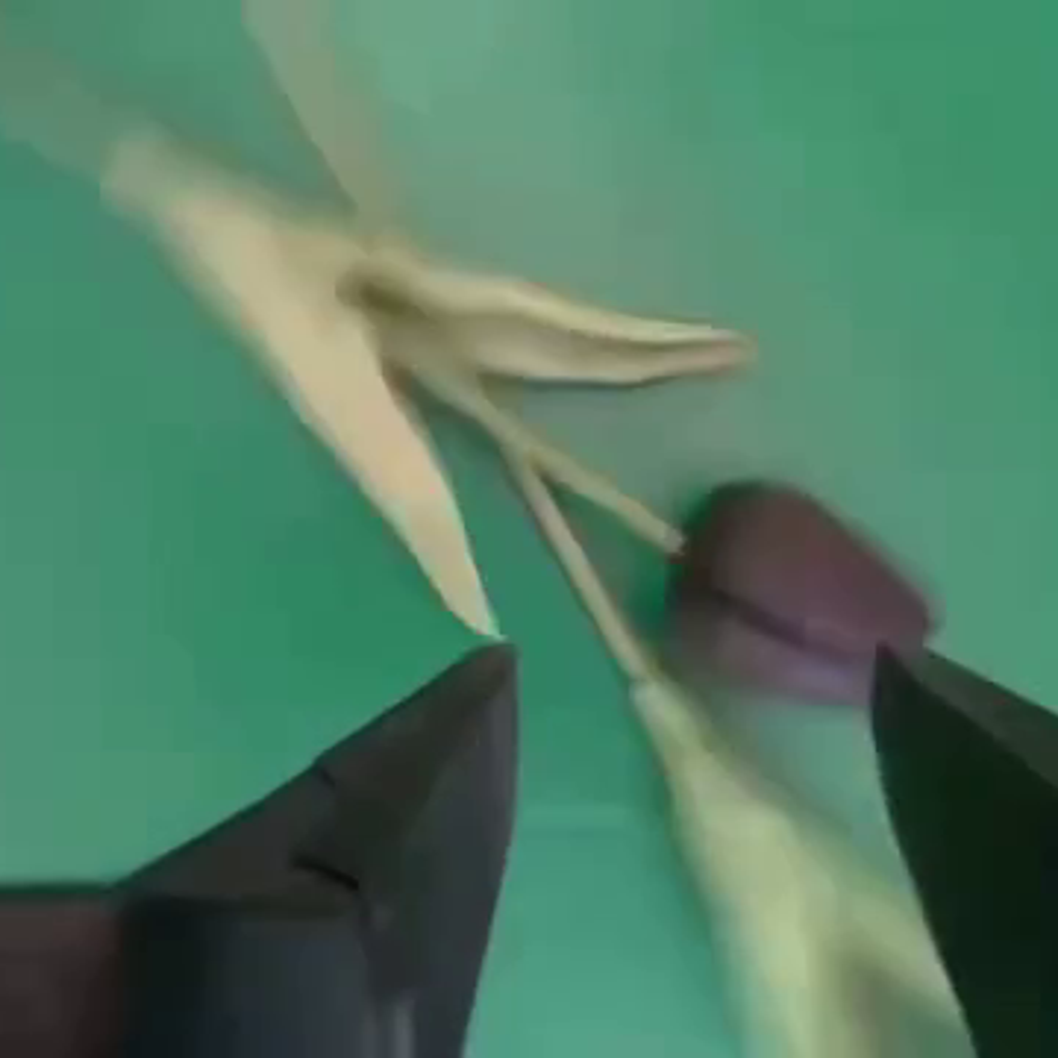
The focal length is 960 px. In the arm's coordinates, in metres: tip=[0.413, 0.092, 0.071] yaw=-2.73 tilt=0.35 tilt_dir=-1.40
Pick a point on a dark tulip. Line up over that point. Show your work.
Dark tulip: pixel (789, 598)
Spot straight below the gripper: (633, 609)
Error right in the picture ~ 0.029 m
Error up in the picture ~ 0.003 m
Picture right, in the arm's axes = (cos(yaw), sin(yaw)) = (cos(-2.73), sin(-2.73)) = (-0.916, -0.400)
Picture up, in the arm's axes = (-sin(yaw), cos(yaw)) = (0.400, -0.916)
Move = error right * picture right + error up * picture up = 0.029 * (-0.916, -0.400) + 0.003 * (0.400, -0.916) = (-0.025, -0.014) m
Target = tip + move = (0.413, 0.092) + (-0.025, -0.014) = (0.388, 0.078) m
Length of the move = sqrt((-0.025)**2 + (-0.014)**2) = 0.029 m
Lined up to begin with (within 0.02 m)? 0.029 >= 0.02, so no
